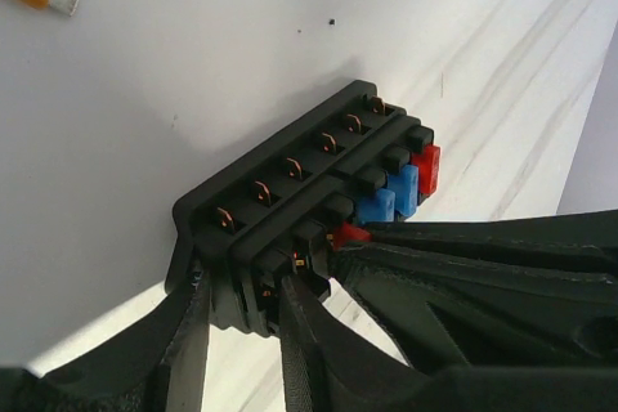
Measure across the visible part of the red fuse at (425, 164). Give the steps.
Actual span ≈ 1.8 cm
Opposite edges: (425, 146), (425, 195)
Span in pixels = 195 - 146 = 49 px
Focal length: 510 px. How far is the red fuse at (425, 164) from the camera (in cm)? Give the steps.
Depth = focal length × actual span / span in pixels = 510 × 1.8 / 49 = 18.7 cm
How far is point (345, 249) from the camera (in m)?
0.147
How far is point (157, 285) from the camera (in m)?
0.152
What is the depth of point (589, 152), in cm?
53.9
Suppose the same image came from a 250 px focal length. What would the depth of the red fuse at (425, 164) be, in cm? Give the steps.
Depth = focal length × actual span / span in pixels = 250 × 1.8 / 49 = 9.2 cm
